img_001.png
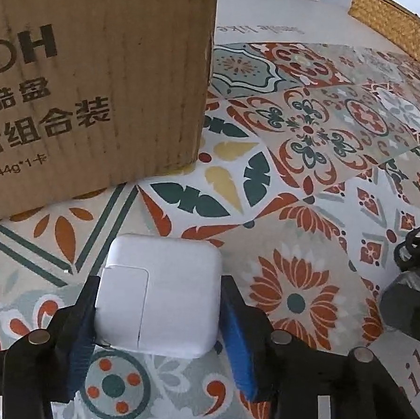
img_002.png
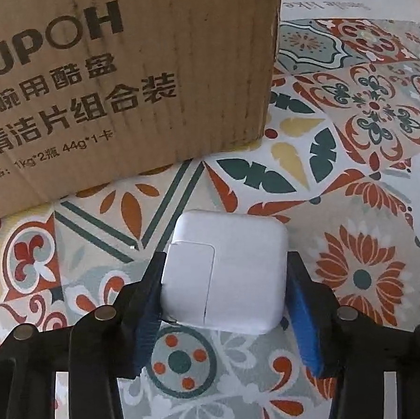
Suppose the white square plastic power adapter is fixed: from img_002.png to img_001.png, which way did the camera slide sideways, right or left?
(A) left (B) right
B
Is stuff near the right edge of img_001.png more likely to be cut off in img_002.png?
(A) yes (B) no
A
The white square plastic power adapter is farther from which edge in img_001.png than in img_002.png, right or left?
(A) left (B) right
B
